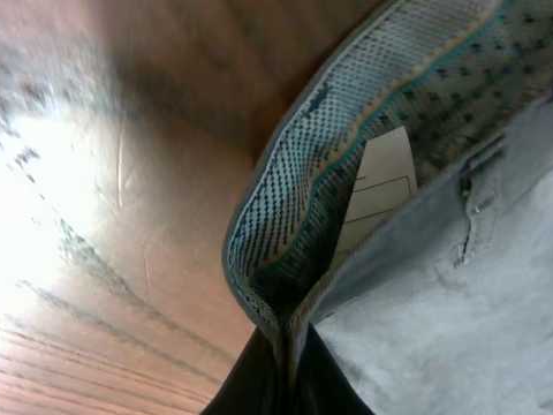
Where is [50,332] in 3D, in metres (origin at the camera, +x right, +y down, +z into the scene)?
(-0.070, 0.039, 0.116)

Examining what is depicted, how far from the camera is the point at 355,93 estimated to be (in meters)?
0.099

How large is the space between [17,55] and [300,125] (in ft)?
0.205

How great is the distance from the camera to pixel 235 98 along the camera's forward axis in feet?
0.300

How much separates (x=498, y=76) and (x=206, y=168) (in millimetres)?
90

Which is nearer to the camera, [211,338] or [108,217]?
[108,217]

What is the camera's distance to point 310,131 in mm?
99

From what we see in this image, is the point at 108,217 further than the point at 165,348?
No

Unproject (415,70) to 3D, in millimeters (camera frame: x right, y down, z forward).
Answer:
(38, -37, 101)

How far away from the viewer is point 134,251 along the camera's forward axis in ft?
0.356

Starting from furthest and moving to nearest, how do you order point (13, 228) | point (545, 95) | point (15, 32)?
point (545, 95) > point (13, 228) > point (15, 32)

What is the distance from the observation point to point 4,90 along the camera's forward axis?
0.078 meters

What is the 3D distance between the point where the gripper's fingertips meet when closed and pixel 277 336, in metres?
0.016

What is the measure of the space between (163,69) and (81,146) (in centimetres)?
2.7

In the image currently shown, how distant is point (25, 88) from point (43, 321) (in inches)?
2.79

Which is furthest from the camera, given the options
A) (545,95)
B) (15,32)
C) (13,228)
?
(545,95)

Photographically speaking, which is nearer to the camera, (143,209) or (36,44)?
(36,44)

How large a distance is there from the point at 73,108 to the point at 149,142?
0.057 ft

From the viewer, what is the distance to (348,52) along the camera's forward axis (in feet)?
0.303

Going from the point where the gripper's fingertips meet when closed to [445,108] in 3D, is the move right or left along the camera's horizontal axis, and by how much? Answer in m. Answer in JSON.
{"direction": "right", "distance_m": 0.049}

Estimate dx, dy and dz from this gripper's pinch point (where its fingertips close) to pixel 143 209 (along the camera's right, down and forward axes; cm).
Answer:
(-3.7, -3.3, 0.7)

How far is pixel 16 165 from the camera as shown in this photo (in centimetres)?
8.7

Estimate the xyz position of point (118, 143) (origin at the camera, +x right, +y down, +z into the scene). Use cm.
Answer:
(-3.8, -1.5, 9.0)

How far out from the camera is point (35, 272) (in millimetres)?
104

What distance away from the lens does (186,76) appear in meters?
0.086

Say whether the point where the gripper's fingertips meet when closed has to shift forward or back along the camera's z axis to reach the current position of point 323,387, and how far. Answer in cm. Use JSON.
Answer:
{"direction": "back", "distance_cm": 3.4}

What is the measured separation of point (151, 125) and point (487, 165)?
0.107m
